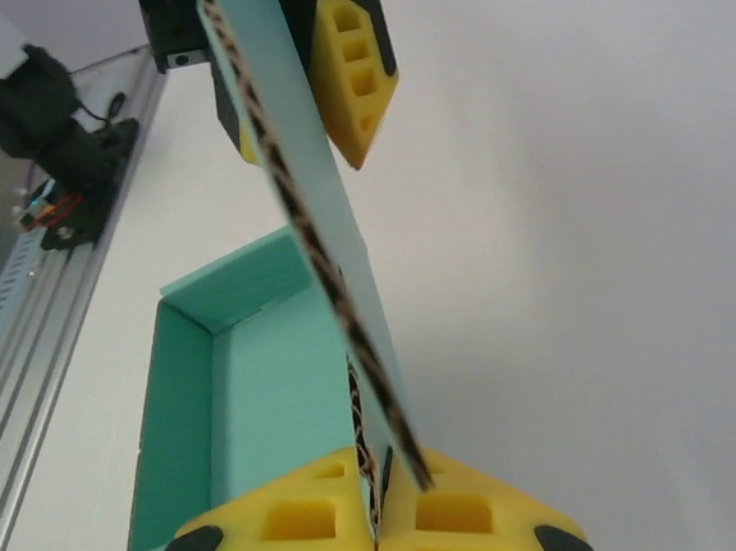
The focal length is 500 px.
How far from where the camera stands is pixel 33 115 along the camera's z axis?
0.47 metres

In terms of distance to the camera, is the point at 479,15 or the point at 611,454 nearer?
the point at 611,454

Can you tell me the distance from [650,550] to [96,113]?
73.9 cm

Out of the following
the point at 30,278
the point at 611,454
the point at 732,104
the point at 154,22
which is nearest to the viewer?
the point at 154,22

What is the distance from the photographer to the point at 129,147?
579 millimetres

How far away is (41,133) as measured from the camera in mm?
480

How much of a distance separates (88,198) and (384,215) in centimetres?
34.8

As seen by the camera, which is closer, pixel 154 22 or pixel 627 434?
pixel 154 22

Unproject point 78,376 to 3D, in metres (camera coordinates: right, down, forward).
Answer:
(-0.230, 0.081, 0.396)

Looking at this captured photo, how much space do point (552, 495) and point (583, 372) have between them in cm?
6.8

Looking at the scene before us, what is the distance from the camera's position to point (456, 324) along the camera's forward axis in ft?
1.03

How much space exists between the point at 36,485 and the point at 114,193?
0.992 ft

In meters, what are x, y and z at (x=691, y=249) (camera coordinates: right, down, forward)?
(0.192, -0.015, 0.293)

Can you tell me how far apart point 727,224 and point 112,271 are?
18.87 inches

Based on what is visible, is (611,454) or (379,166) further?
(379,166)

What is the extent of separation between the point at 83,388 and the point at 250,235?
17.6cm

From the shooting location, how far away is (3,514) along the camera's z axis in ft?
1.13

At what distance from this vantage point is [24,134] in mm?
473

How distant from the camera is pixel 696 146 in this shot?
334 mm

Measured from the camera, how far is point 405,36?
530 millimetres

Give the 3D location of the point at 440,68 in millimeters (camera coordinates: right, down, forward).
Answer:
(69, -197, 476)

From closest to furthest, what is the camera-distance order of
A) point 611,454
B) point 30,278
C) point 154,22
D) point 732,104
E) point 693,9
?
point 154,22 < point 611,454 < point 732,104 < point 693,9 < point 30,278

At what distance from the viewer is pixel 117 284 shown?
1.461 ft
